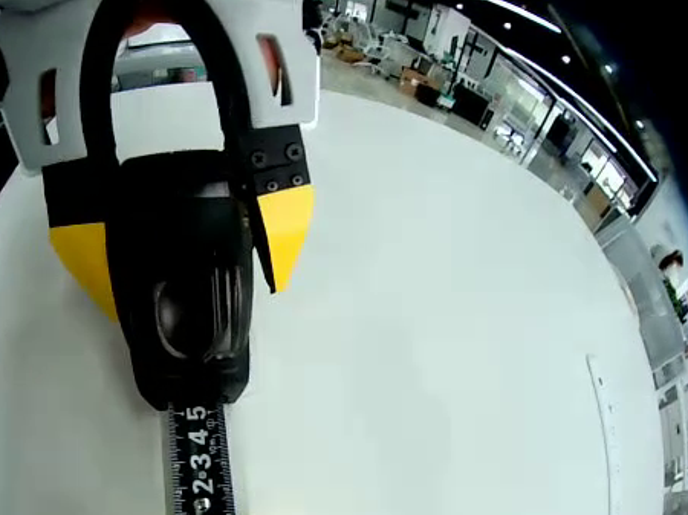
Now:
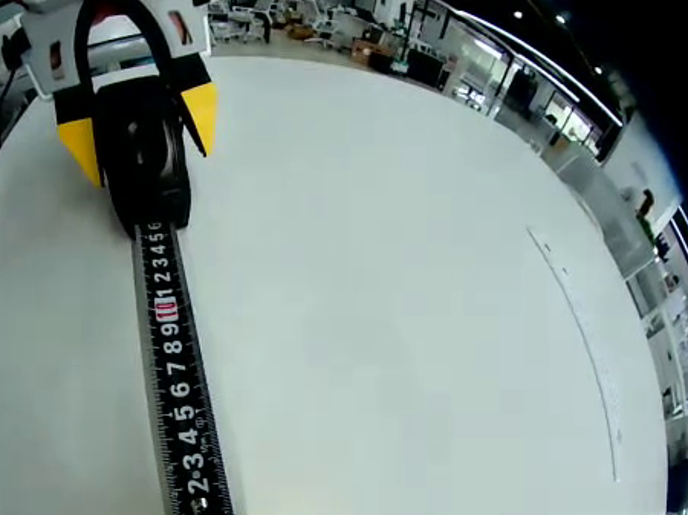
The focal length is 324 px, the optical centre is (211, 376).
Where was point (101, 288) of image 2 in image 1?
[118, 474]
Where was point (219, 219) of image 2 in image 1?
[277, 385]
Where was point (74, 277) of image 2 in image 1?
[83, 446]
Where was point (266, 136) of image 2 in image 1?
[343, 228]
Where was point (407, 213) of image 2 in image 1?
[488, 369]
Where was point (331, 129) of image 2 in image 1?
[415, 219]
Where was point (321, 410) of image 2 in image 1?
out of view
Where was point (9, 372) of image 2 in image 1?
out of view
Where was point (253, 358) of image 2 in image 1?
out of view
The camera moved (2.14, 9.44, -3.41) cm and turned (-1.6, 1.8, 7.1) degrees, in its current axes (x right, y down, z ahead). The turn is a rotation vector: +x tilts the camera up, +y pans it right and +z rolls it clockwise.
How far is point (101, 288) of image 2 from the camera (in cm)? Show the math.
In image 1: (118, 474)
Lens distortion: too large to triangulate
Depth by eye ≈ 16.9 cm
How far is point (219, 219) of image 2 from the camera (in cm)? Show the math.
In image 1: (277, 385)
Lens distortion: too large to triangulate
Depth by eye ≈ 18.5 cm
